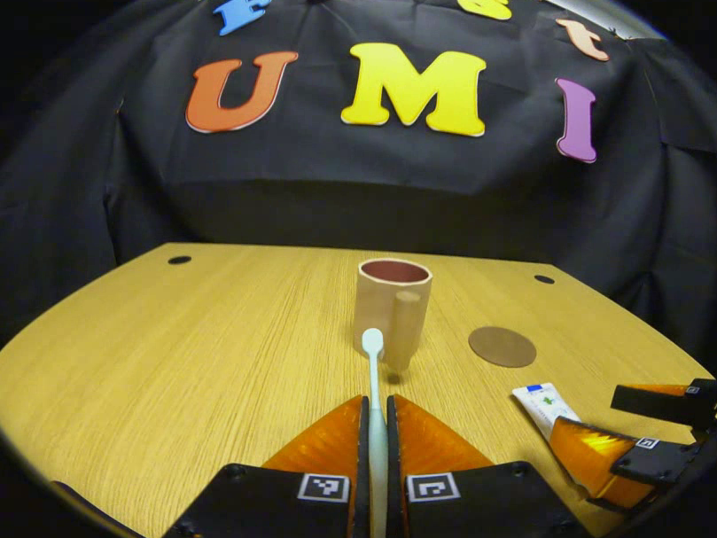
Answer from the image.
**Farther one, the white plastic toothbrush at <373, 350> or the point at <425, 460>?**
I'd go with the white plastic toothbrush at <373, 350>.

